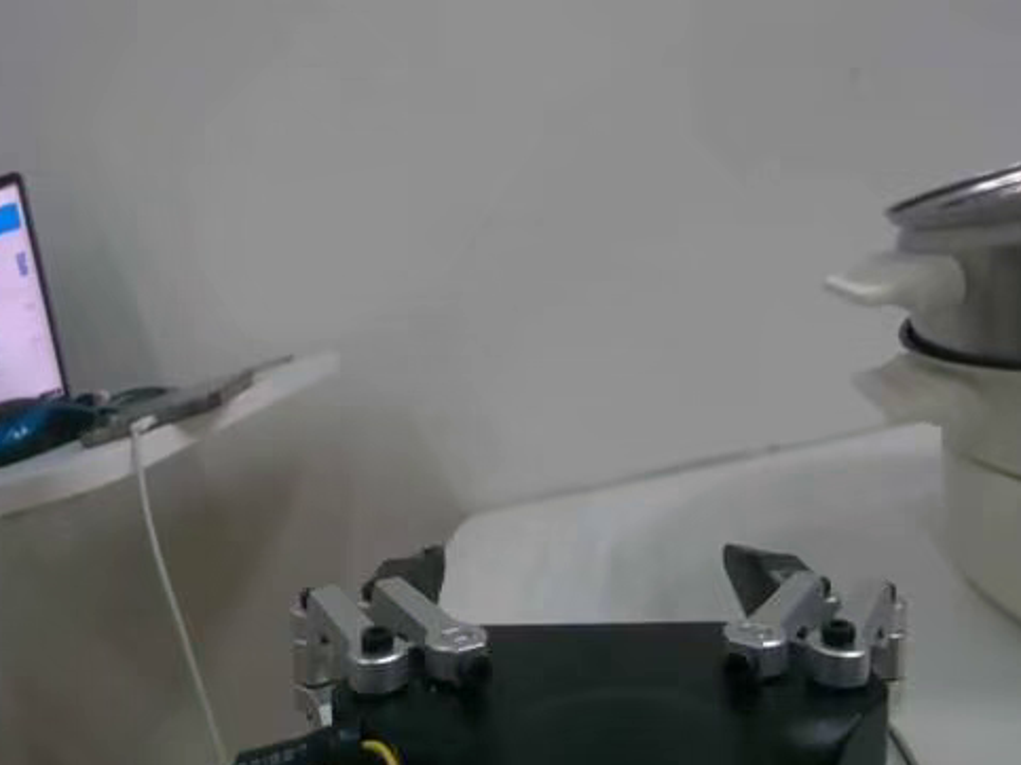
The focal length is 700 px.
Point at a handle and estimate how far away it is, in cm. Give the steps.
Location: (916, 282)
Endpoints: (825, 283), (964, 283)
Apparent span = 964 - 825 = 139 px
Actual span ≈ 7.0 cm
Depth = focal length * actual span / apparent span = 700 * 7.0 / 139 = 35.3 cm
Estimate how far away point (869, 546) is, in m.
0.471
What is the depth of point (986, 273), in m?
0.300
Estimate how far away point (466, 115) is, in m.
0.654
